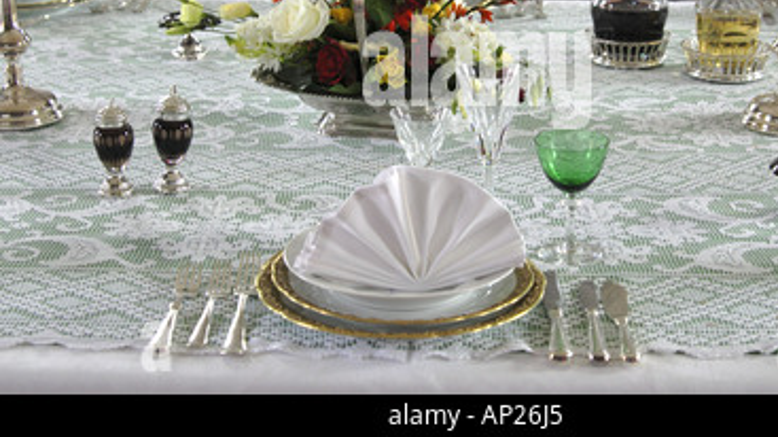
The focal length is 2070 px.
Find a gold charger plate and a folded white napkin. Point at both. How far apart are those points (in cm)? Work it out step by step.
Gold charger plate: pixel (395, 329), depth ≈ 205.8 cm
Folded white napkin: pixel (414, 236), depth ≈ 213.6 cm
Difference in the image plane ≈ 8.9 cm
Depth difference = 213.6 − 205.8 = 7.8 cm
Straight-line distance = √(difference in the image plane² + depth difference²) = √(8.9² + 7.8²) = 11.8 cm
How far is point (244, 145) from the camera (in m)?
2.622
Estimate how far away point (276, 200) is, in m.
2.420
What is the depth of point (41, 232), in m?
2.314
